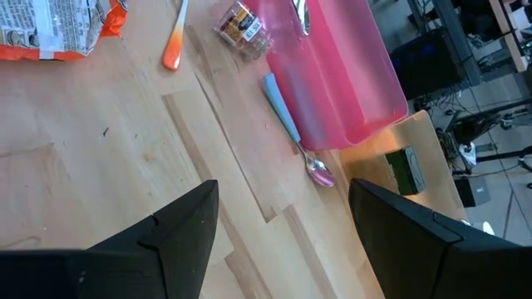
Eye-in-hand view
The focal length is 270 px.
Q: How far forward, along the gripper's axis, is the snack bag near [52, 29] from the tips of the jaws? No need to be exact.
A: 4 inches
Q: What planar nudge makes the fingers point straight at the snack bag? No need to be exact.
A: left: 6 inches and up: 3 inches
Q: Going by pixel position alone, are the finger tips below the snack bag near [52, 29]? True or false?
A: true
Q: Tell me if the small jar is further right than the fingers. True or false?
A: false
